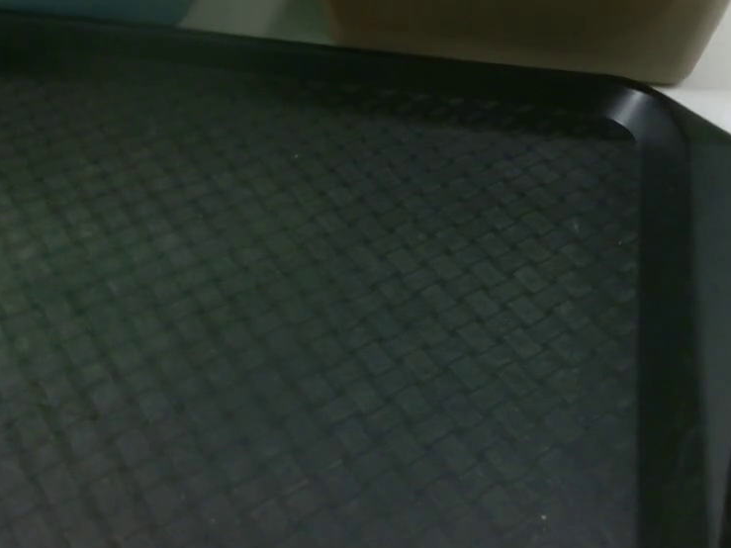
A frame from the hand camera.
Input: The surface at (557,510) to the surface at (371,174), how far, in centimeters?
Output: Roughly 15.8cm.
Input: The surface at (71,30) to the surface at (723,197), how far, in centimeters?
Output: Roughly 29.0cm.
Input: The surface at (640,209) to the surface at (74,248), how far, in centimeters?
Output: Roughly 20.1cm.
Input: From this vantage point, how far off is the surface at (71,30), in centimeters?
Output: Roughly 41.4cm.
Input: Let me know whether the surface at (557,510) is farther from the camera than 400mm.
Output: No.
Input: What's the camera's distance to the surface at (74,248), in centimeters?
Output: Roughly 32.5cm.
